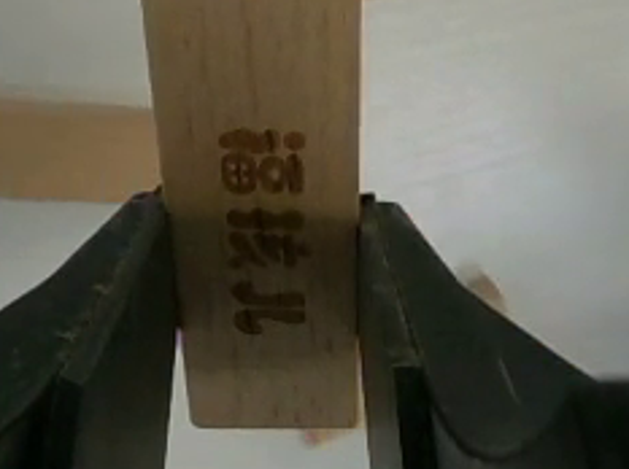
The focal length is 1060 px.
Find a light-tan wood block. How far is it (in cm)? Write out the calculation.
Location: (20, 149)
Edge pixels: (51, 201), (56, 104)
Span in pixels = √((56 - 51)² + (201 - 104)²) = 97 px
Physical span ≈ 2.7 cm
Distance = focal length × physical span / span in pixels = 1060 × 2.7 / 97 = 29.5 cm
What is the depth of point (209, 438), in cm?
33.8
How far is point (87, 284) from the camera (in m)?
0.105
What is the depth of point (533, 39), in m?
0.319
